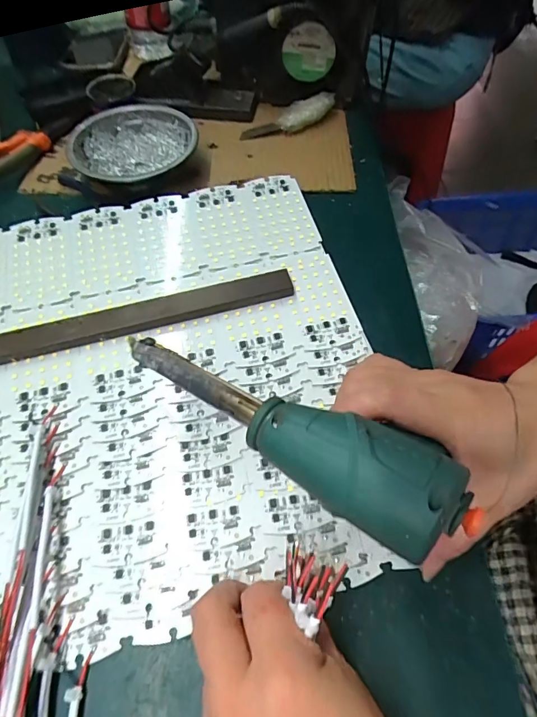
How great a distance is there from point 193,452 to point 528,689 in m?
0.241

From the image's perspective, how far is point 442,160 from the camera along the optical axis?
1.465m

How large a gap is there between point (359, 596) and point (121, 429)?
0.176m

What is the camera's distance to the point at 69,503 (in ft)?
0.879

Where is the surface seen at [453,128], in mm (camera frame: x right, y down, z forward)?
(569, -709, 1350)

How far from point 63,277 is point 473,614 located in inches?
13.89

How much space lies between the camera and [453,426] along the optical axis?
0.219m

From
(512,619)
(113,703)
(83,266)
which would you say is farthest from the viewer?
(83,266)

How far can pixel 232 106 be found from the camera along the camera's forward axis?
52.4 centimetres

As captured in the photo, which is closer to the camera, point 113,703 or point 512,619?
point 113,703

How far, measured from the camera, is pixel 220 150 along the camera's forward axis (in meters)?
0.486

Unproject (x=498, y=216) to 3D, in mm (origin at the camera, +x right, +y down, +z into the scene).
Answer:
(621, -384, 1185)

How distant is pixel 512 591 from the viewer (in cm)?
28.5

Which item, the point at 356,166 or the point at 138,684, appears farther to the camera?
the point at 356,166

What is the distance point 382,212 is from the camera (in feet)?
1.434

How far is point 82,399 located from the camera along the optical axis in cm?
29.2

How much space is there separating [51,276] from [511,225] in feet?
4.117

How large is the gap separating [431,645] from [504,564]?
94mm

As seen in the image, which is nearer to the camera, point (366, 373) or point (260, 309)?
point (366, 373)

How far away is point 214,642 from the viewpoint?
0.603ft

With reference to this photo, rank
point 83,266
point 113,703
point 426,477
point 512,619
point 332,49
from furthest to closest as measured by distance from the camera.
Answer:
point 332,49 → point 83,266 → point 512,619 → point 113,703 → point 426,477

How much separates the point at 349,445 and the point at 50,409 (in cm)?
20.8

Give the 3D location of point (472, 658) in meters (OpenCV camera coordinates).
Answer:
(0.109, 0.160, 0.233)
